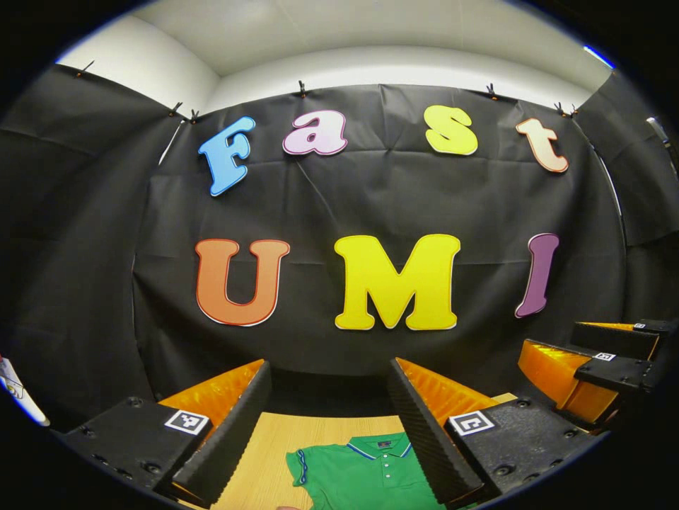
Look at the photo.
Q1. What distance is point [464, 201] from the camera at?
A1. 57.2 cm

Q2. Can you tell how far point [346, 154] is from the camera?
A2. 60.5 cm

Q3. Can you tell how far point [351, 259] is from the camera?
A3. 56.3 cm

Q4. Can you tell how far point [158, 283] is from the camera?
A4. 51.4 cm

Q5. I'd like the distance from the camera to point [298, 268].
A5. 57.0 cm

